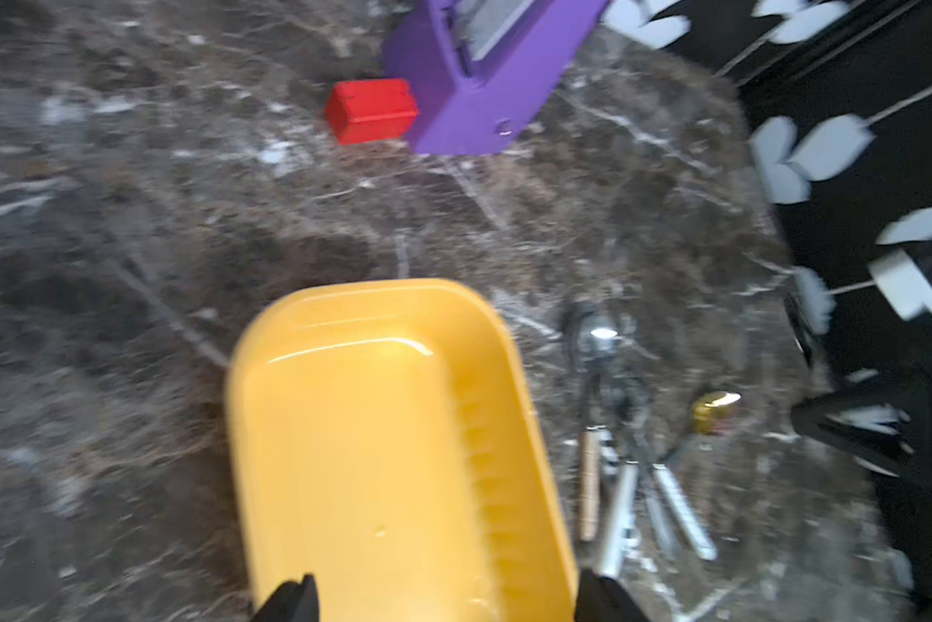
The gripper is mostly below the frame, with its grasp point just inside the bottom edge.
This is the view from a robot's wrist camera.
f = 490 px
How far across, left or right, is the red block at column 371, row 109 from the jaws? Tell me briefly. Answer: My estimate is 4.7 centimetres left.
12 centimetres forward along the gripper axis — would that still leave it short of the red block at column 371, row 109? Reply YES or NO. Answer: YES
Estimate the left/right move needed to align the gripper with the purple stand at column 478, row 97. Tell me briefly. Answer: My estimate is 2.7 centimetres right.
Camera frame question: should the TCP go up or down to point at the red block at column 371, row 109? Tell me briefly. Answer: Go up.
